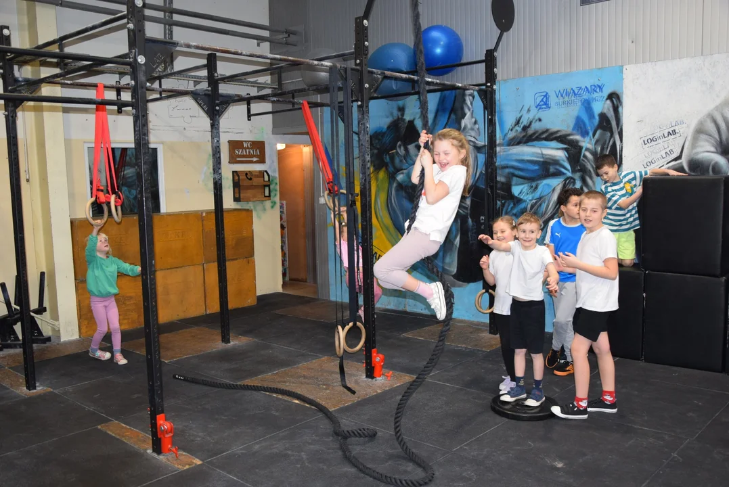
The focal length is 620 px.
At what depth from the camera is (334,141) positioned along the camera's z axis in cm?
416

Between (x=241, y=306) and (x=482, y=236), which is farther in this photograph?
(x=241, y=306)

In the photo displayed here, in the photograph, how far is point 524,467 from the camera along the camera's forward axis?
337cm

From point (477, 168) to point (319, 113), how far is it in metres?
2.53

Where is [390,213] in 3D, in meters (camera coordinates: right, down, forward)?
(0.33, -0.38, 7.67)

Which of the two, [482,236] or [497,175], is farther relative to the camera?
[497,175]

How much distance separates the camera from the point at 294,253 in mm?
9969

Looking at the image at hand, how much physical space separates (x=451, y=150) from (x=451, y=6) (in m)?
3.72

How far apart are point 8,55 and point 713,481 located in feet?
17.9

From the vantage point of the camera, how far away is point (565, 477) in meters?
3.24

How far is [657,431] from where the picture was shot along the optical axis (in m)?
3.78

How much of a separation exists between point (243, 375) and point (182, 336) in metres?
1.69

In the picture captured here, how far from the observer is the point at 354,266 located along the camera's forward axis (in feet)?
14.7

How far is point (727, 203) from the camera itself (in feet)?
15.7

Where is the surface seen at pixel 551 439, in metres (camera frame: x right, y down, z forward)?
(1.13, 1.18, 3.71)

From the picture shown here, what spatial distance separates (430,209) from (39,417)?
310 centimetres

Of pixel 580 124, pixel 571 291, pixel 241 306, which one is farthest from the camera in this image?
pixel 241 306

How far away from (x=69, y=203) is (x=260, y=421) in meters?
3.95

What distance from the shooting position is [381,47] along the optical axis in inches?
247

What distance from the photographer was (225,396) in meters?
4.68

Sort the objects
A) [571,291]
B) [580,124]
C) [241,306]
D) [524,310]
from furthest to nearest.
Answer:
[241,306] → [580,124] → [571,291] → [524,310]

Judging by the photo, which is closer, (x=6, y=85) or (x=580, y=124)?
(x=6, y=85)

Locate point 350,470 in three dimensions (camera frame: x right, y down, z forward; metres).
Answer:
(-0.07, 1.25, 3.40)
